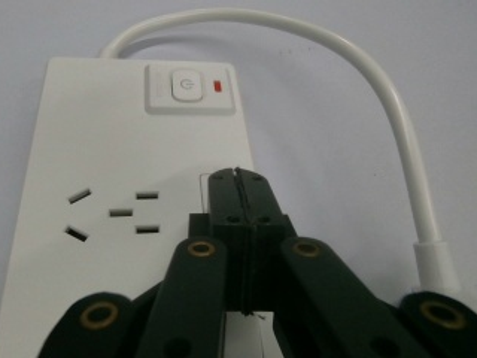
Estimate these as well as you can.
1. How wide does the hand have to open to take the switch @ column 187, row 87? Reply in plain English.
The switch @ column 187, row 87 is approximately 1.3 centimeters in width.
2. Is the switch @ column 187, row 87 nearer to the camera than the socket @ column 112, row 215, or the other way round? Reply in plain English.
Checking the socket @ column 112, row 215 against the switch @ column 187, row 87, the one with less depth is the socket.
